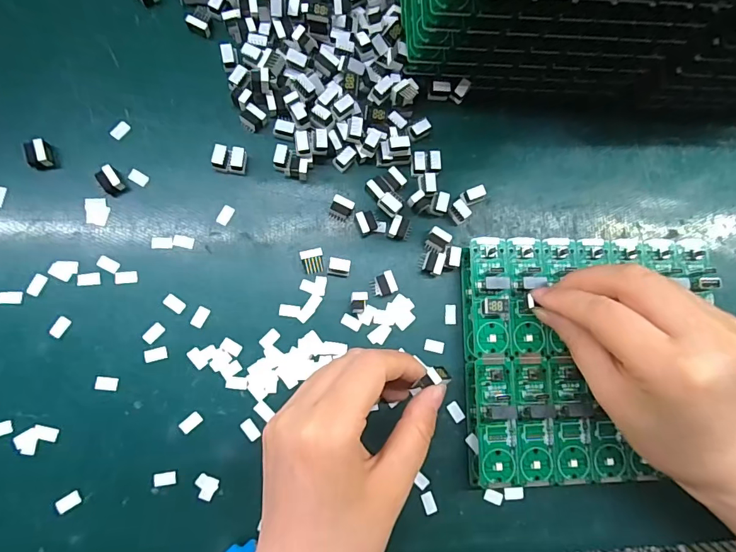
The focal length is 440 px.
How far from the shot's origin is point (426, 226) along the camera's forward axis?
0.269m

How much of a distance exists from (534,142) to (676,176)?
0.100m

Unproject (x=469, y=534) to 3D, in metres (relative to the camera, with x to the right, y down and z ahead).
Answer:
(0.057, 0.147, 0.251)

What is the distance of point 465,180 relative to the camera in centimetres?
27.8

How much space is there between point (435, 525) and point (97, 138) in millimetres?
291

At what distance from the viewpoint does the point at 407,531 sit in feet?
0.797

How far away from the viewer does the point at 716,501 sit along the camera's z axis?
8.38 inches

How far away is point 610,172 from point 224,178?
0.804 feet

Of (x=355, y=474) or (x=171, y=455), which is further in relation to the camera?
(x=171, y=455)

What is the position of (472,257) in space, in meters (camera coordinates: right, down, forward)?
(0.061, -0.011, 0.256)

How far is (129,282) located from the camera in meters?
0.245

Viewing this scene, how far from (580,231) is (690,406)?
132 mm

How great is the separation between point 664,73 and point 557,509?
267 millimetres

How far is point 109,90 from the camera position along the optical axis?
10.15 inches

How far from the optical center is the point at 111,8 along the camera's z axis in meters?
0.264

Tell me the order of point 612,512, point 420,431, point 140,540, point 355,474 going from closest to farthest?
point 355,474 → point 420,431 → point 140,540 → point 612,512

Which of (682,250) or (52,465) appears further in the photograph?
(682,250)

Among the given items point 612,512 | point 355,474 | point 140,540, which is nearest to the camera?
point 355,474

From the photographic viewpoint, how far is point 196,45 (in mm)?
266

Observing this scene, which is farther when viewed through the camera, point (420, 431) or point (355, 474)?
point (420, 431)

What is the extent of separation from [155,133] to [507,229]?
0.219m

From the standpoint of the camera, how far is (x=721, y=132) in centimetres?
30.3

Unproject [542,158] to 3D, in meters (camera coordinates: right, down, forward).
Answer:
(0.113, -0.076, 0.286)
